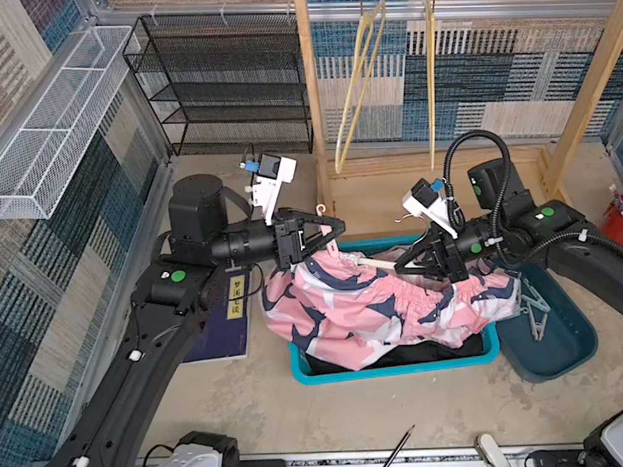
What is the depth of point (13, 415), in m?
0.741
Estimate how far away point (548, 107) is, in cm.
119.7
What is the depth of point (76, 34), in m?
0.901
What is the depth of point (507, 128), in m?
1.248
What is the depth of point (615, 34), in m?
0.769
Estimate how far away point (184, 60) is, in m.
1.067
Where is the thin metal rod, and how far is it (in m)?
(402, 443), 0.790 m
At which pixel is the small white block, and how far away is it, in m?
(493, 458), 0.754 m
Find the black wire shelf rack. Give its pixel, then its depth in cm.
(218, 84), 111.6 cm
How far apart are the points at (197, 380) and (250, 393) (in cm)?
11.0
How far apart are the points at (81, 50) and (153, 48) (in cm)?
14.3
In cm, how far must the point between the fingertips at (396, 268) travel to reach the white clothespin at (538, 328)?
36.2
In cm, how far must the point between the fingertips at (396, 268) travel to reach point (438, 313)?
9.5
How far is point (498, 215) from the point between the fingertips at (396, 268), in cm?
18.5
